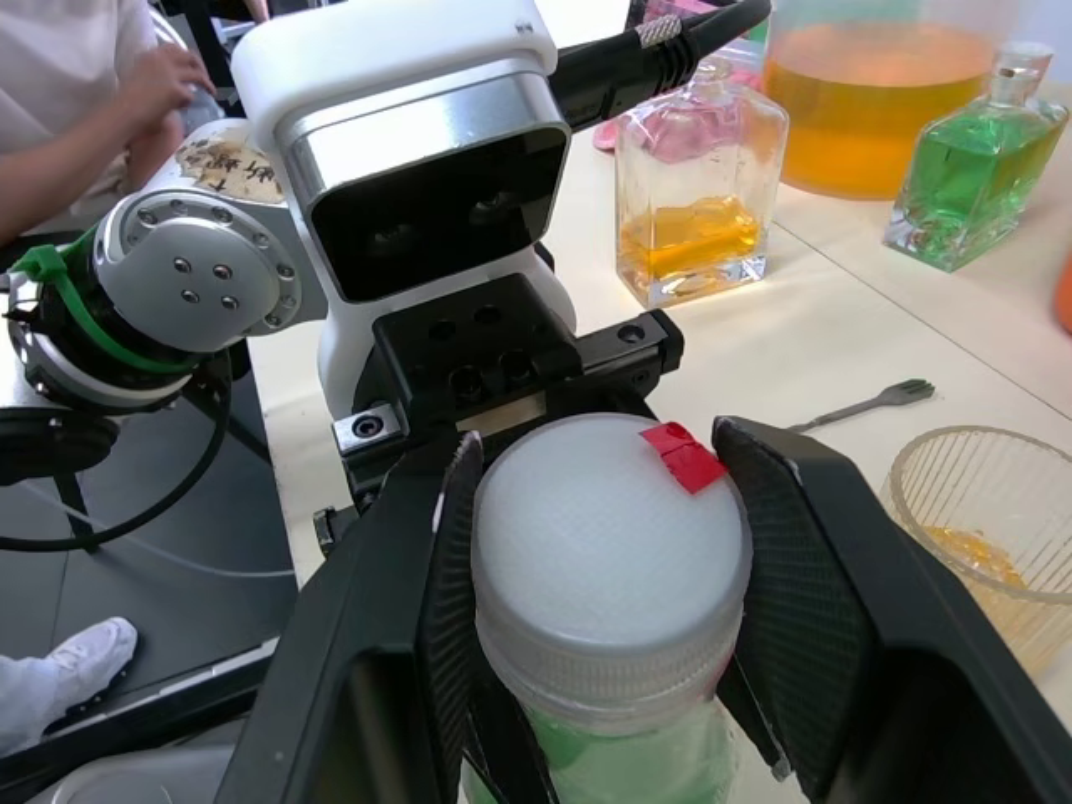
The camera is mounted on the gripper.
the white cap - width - 33 mm
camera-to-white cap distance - 82 mm
